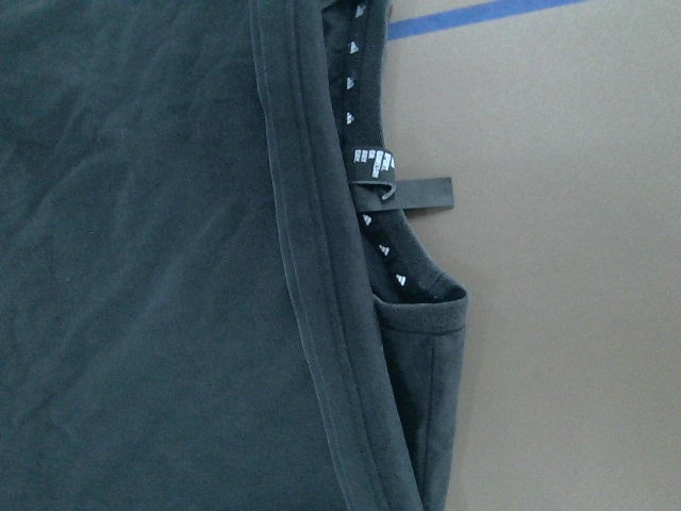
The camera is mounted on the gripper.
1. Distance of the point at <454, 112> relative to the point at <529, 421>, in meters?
0.165m
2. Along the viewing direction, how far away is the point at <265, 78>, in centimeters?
28.2cm
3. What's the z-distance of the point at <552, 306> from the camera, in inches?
9.8in
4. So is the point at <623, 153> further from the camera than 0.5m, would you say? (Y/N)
N
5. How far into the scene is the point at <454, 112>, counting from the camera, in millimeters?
265mm
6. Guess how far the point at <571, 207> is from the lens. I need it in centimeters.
24.9cm
